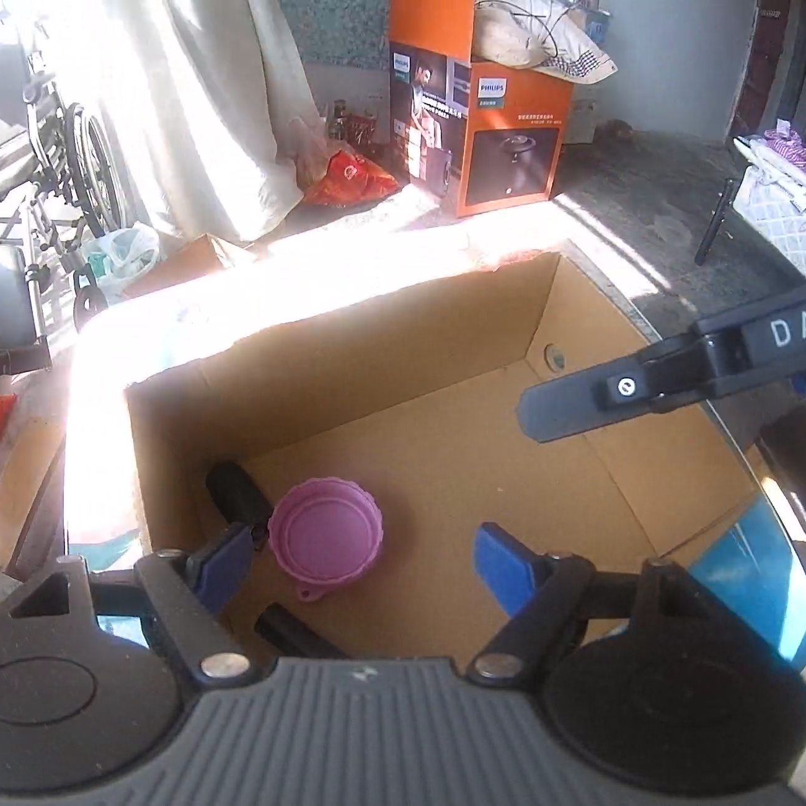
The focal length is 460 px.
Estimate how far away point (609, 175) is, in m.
1.627
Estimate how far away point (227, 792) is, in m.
0.036
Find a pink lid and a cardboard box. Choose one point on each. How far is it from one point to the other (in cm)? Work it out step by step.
Pink lid: at (326, 527), depth ~ 30.7 cm
Cardboard box: at (488, 124), depth ~ 112.0 cm
Difference in the image plane ~ 102.5 cm
Depth difference = 112.0 - 30.7 = 81.3 cm
Distance = sqrt(difference in the image plane**2 + depth difference**2) = sqrt(102.5**2 + 81.3**2) = 130.8 cm
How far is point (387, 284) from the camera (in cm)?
28.6
